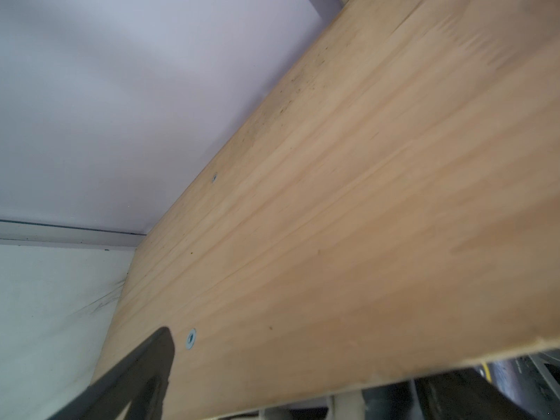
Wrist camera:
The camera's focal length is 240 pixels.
Depth reading at the spot at pixel (197, 210)? Answer: It's about 22.3 centimetres away.
In terms of distance to the camera, which is greater: the spot at pixel (334, 46) or the spot at pixel (112, 382)? Answer: The spot at pixel (334, 46) is the more distant one.
Tell me how far into the scene the spot at pixel (474, 240) sits, measured from the camera. Answer: Maybe 5.9 centimetres.
